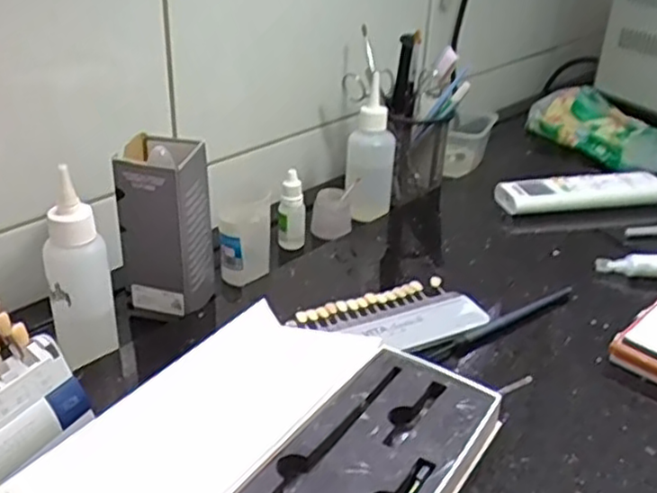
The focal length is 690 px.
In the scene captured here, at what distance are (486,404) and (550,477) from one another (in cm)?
5.2

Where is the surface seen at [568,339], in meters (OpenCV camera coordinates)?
(0.171, 0.066, 0.492)

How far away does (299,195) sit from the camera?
61.0cm

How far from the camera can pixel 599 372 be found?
1.554 feet

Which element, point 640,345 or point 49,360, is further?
point 640,345

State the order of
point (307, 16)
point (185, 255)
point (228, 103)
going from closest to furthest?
point (185, 255), point (307, 16), point (228, 103)

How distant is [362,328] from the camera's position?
1.603 ft

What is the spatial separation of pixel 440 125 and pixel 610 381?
0.312m

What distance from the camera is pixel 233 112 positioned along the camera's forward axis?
794mm

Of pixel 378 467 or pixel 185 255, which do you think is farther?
pixel 185 255

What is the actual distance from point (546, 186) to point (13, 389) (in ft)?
1.650

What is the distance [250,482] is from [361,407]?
0.084 m

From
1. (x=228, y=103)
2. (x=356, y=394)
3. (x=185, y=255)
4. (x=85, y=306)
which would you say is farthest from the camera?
(x=228, y=103)

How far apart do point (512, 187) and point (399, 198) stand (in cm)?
11.5

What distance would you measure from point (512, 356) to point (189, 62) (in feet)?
1.693

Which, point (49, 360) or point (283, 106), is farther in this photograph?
point (283, 106)

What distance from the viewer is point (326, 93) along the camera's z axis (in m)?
0.731

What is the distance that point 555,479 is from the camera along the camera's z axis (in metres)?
0.385

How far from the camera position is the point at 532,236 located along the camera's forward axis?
65.4cm

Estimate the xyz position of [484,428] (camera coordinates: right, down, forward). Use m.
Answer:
(0.090, 0.105, 0.399)

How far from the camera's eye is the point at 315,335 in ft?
1.560

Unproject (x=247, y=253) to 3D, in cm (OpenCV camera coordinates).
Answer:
(-6.8, 0.6, 57.6)

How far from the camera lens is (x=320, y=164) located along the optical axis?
764mm
